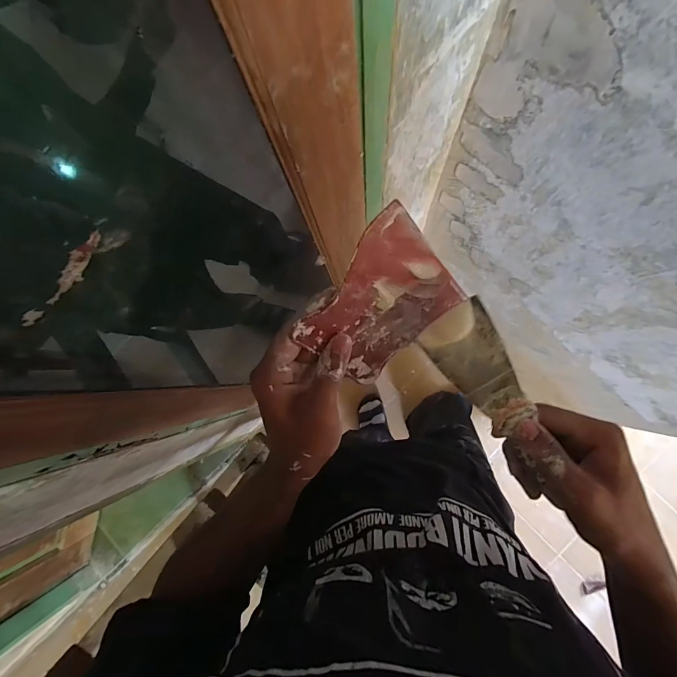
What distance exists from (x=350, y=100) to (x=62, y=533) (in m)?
1.510

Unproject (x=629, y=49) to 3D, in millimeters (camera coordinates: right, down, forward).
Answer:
(224, -223, 287)

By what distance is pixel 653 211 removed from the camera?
37.5 cm

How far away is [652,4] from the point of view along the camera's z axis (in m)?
0.258

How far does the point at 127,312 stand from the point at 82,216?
98mm

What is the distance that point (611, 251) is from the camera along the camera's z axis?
1.503 ft

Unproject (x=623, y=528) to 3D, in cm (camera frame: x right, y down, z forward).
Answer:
(17.7, 11.8, 23.1)

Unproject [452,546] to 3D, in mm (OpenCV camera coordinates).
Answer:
(95, 174, 312)

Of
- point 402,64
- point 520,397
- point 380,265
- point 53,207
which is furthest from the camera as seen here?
point 402,64

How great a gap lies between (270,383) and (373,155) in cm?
27.0

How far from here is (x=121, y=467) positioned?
534 millimetres

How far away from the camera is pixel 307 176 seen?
30.1 cm

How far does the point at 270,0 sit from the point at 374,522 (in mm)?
372

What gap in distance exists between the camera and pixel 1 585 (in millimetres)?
1001

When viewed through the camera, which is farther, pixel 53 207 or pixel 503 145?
pixel 503 145

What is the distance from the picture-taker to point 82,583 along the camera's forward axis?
126.8 centimetres

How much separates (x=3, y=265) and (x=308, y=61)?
0.635 feet

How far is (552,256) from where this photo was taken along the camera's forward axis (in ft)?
1.819

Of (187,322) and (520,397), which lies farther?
(187,322)

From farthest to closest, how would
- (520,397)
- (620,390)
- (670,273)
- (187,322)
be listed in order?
(620,390) > (670,273) > (187,322) > (520,397)

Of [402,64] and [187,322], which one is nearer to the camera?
[402,64]

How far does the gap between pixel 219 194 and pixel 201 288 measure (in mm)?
83

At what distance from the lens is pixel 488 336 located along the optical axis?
250mm
